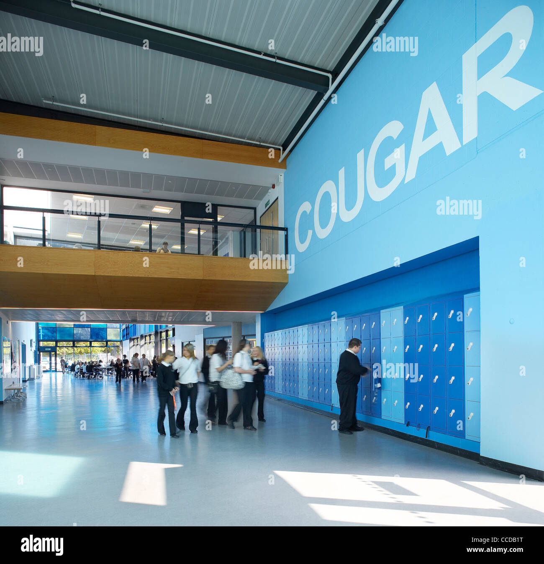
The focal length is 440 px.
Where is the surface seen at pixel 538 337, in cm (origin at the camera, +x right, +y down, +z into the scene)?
(270, 57, 448)

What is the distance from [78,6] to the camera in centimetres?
770

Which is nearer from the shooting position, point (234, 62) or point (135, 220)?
point (234, 62)

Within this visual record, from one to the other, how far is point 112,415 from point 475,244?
27.7 ft

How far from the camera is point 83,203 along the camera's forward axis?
12.9 metres

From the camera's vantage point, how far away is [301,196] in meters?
11.3

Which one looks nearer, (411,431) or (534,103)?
(534,103)

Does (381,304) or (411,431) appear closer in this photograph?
(411,431)

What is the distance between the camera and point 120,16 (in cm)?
805

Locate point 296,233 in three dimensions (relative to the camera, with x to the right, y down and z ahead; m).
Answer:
(0.63, -1.27, 11.58)

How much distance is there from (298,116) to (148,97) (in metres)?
3.69

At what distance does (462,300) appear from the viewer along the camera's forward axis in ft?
19.5

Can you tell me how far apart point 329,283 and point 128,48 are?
6.29 m

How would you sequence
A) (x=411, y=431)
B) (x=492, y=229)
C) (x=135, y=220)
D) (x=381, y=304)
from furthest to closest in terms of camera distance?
(x=135, y=220), (x=381, y=304), (x=411, y=431), (x=492, y=229)

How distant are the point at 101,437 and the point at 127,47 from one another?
743 cm

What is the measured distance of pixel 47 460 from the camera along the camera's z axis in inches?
224

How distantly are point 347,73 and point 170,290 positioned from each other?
6.79 meters

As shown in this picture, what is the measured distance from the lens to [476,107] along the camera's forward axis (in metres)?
5.34

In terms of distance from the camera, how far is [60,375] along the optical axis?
3416cm

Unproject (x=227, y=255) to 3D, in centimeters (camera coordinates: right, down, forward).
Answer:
(-115, -68, 1145)

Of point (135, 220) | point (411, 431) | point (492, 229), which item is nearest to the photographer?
point (492, 229)

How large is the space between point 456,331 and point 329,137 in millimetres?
5444

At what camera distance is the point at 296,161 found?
11781 mm
